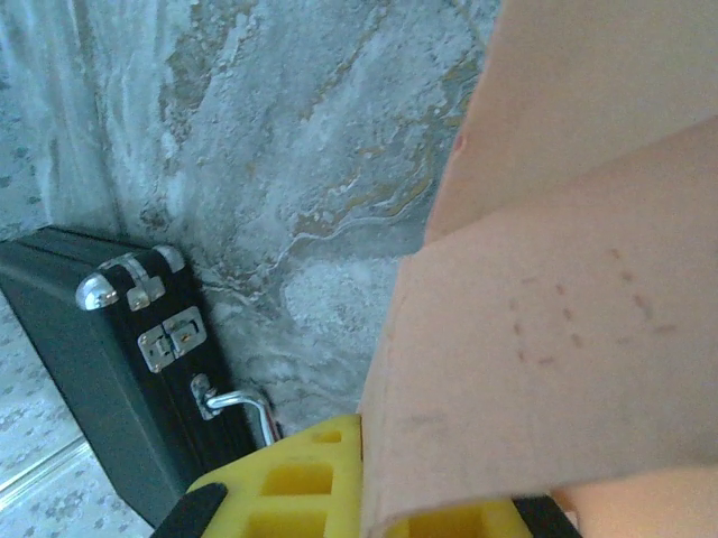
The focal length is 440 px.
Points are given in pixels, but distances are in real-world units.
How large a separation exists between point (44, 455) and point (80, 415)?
40.3 centimetres

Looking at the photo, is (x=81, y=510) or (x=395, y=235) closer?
(x=395, y=235)

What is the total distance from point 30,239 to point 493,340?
1.270 ft

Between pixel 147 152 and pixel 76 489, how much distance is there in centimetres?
66.1

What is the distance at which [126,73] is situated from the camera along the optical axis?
236mm

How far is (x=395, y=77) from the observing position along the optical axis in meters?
0.145

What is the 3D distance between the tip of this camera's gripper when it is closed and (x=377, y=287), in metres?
0.103

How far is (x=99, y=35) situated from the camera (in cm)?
23.6

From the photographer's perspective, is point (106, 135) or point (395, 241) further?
point (106, 135)

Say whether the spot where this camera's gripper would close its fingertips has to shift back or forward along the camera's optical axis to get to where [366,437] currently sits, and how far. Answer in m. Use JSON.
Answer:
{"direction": "back", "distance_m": 0.017}

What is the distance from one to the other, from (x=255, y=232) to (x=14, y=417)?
1.909 feet

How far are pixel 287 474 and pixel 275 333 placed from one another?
0.192 metres

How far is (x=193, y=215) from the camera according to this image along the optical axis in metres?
0.257

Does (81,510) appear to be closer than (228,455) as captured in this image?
No

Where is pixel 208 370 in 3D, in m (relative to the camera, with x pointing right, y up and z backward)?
(-0.103, -0.068, -0.295)

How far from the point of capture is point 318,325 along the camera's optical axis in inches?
9.10

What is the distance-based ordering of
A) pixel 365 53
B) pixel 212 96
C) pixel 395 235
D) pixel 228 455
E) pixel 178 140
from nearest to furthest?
pixel 365 53 < pixel 395 235 < pixel 212 96 < pixel 178 140 < pixel 228 455

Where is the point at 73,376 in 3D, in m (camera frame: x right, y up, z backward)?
(-0.221, -0.082, -0.334)

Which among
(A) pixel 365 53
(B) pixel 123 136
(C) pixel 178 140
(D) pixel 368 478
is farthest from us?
(B) pixel 123 136

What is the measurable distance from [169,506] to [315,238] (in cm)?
26.4

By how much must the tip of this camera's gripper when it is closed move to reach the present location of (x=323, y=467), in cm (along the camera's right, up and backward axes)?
(-0.7, 0.3, 2.2)

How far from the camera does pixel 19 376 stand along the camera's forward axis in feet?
1.789

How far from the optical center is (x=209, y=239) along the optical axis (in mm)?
258

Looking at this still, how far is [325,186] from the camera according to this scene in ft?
0.607

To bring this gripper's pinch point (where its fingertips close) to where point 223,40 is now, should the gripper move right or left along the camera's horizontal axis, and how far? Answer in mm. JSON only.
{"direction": "left", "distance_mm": 59}

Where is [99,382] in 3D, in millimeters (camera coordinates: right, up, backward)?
(-176, -76, -293)

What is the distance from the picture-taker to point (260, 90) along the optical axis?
18.3 cm
